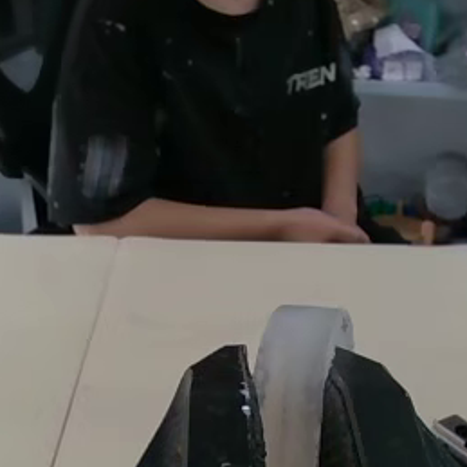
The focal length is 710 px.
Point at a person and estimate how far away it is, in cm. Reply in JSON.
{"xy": [215, 80], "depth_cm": 86.7}
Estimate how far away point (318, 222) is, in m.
0.86
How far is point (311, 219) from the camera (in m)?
0.86
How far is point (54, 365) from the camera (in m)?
0.49
